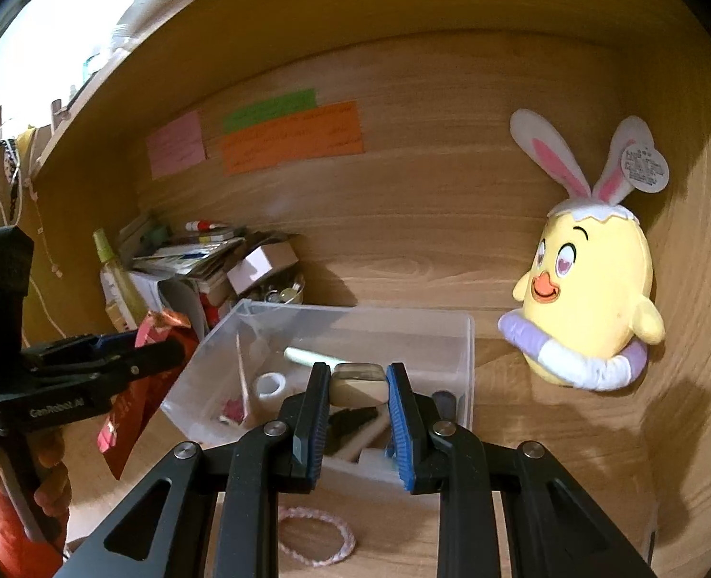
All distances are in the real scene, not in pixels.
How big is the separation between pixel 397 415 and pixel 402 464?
0.018 meters

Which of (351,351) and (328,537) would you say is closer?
(328,537)

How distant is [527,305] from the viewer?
0.253m

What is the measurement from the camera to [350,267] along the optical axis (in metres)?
0.404

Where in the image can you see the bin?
(461, 365)

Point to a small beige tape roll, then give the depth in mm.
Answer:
(358,387), 114 mm

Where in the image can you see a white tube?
[308, 356]

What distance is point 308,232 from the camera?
39.6 cm

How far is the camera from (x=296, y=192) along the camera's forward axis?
1.214 ft

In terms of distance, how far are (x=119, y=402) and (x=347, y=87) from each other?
36.8 cm

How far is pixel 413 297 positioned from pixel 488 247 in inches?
4.89

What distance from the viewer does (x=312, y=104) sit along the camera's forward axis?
30.1 centimetres

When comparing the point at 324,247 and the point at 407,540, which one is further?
the point at 324,247

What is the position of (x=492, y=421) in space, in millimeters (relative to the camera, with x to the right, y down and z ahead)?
(126, 121, 232)

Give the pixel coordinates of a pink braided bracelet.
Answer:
(318, 537)

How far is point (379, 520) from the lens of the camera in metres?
0.173

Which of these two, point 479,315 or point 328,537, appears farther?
point 479,315

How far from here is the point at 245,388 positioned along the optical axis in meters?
0.264

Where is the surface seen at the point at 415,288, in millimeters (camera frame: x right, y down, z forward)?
(81, -1, 392)

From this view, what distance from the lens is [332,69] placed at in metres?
0.271

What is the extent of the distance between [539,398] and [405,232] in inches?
9.67

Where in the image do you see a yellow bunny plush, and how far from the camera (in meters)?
(590,308), 0.178 meters

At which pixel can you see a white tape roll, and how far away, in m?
(272,384), 0.283 m
